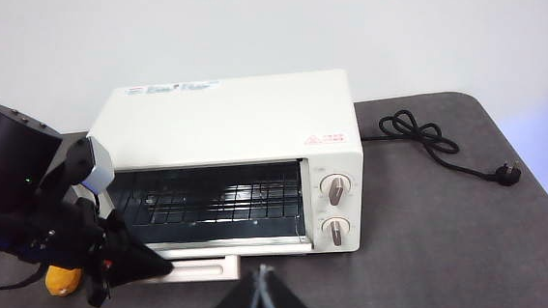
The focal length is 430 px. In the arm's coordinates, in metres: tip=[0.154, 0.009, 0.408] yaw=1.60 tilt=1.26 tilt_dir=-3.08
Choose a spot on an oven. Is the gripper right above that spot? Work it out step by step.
Oven: at (233, 154)
Where the gripper would land: below the image
Offset right in the image ~ -0.050 m
Offset up in the image ~ 0.343 m
Image right, in the arm's axes = (cos(yaw), sin(yaw)) = (cos(1.60), sin(1.60)) = (-0.029, 1.000)
Image up, in the arm's axes = (-sin(yaw), cos(yaw)) = (-1.000, -0.029)
Move = offset right * image right + offset up * image up = -0.050 * (-0.029, 1.000) + 0.343 * (-1.000, -0.029) = (-0.342, -0.060) m
Goal = tip + move = (0.154, 0.009) + (-0.342, -0.060) = (-0.188, -0.051) m
Length of the move = sqrt((-0.342)**2 + (-0.060)**2) = 0.347 m
Lined up (within 0.02 m)? 0.347 >= 0.02, so no
